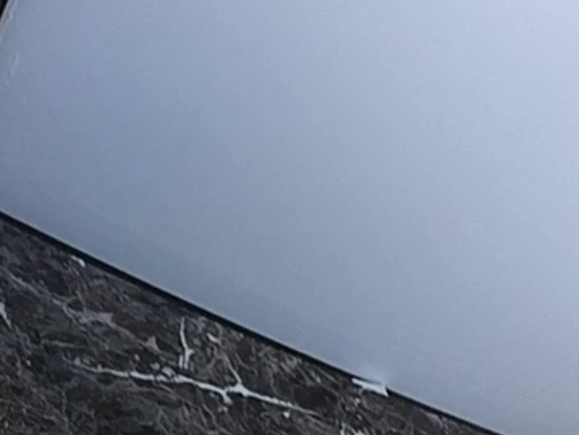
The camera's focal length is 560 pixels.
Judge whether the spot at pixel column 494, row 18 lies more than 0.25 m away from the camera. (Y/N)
Y.
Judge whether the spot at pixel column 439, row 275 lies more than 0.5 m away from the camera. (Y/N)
Y.
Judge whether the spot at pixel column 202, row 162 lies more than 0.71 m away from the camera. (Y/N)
N.
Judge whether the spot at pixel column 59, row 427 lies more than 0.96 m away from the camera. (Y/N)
N.
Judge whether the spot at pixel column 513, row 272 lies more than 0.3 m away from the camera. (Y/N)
Y.
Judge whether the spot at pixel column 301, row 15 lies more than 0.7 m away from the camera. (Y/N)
N.
